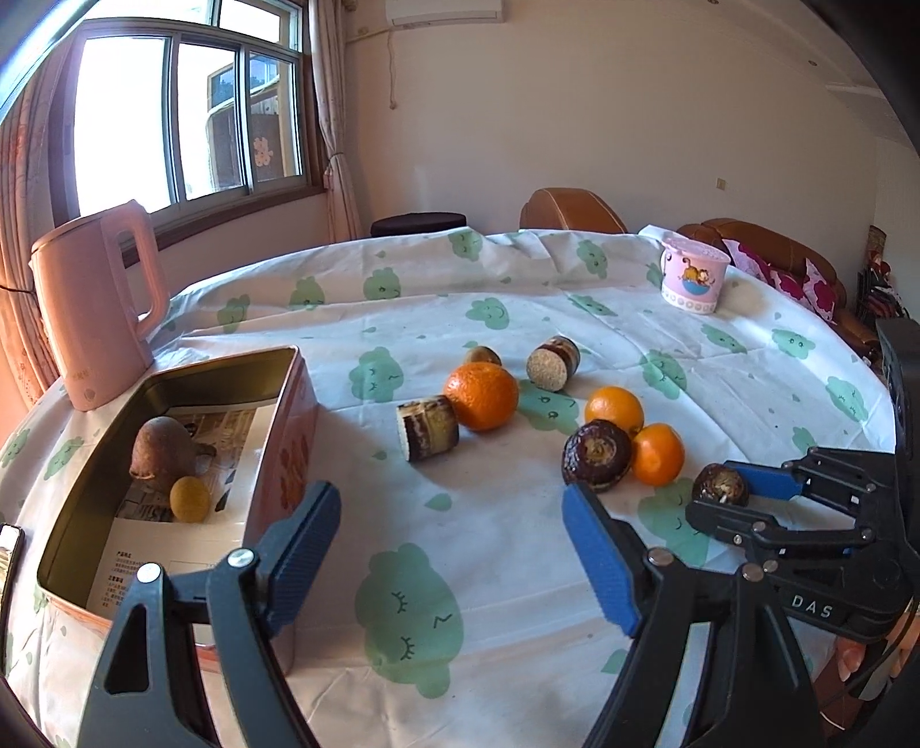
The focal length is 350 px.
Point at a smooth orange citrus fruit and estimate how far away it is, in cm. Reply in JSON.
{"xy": [480, 390], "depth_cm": 20.2}
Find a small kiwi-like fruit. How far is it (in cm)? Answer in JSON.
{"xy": [190, 497], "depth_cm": 14.9}
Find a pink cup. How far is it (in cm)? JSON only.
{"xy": [691, 266], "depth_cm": 34.8}
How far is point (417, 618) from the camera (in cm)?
12.4
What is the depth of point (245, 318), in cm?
36.0
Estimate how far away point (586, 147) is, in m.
1.870
